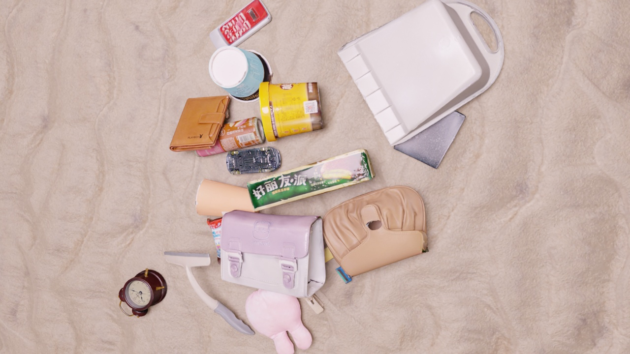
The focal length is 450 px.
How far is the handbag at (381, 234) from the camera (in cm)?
87.9
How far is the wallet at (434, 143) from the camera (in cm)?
88.9
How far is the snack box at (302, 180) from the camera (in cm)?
89.7
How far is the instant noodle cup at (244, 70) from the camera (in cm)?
90.4
